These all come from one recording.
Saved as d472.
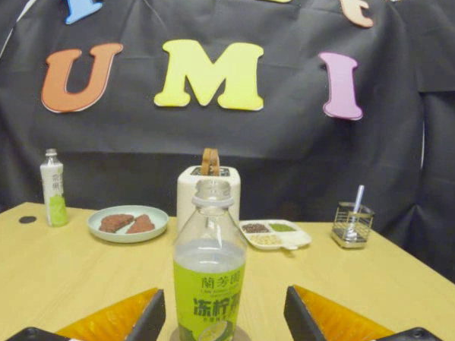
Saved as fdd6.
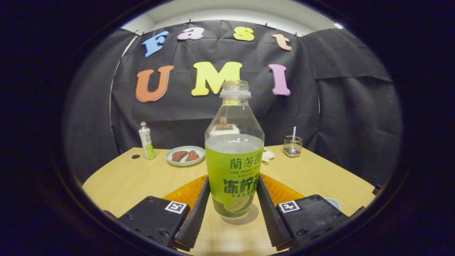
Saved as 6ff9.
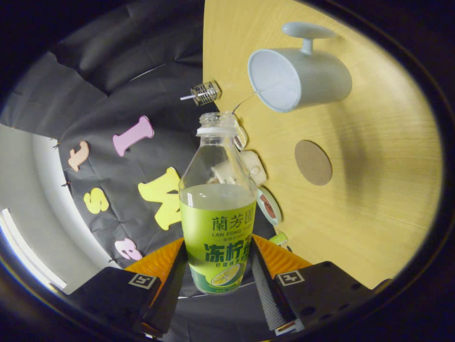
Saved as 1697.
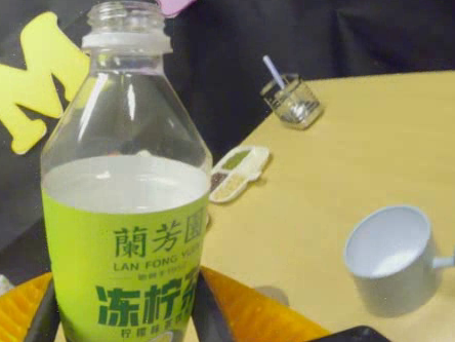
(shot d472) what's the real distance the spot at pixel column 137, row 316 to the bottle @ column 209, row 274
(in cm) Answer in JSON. {"result_cm": 7.2}
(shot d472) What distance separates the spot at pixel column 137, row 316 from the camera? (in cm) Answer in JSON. {"result_cm": 9.5}
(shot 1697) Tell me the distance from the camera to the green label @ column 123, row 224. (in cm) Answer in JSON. {"result_cm": 9.6}
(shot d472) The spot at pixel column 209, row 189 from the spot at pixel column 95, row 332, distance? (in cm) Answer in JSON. {"result_cm": 13.8}
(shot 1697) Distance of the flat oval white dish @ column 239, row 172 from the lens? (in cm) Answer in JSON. {"result_cm": 66.2}
